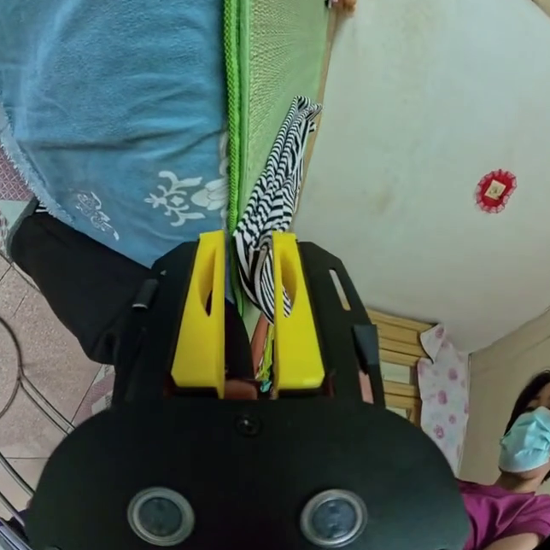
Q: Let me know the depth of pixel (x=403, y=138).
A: 134.3 cm
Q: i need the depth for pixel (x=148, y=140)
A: 17.5 cm
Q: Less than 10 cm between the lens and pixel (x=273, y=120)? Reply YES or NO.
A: NO
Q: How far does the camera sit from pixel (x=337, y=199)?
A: 191.3 cm
